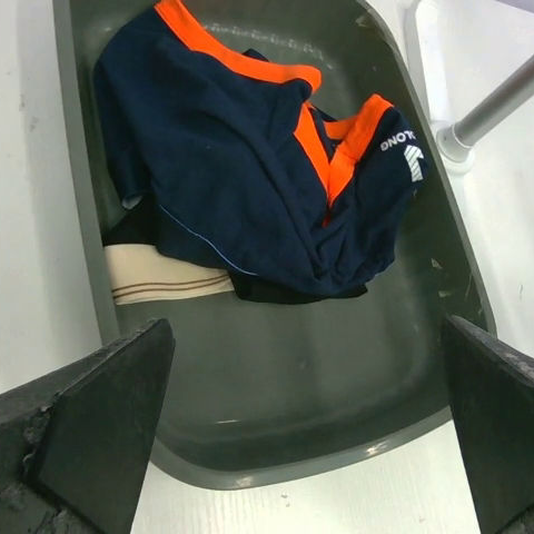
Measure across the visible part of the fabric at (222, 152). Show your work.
True span ≈ 22.4 cm
Edge pixels: (96, 92), (395, 234)
Span in pixels = √((395 − 96)² + (234 − 92)²) = 331 px
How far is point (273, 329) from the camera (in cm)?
32.7
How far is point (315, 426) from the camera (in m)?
0.316
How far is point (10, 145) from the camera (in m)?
0.293
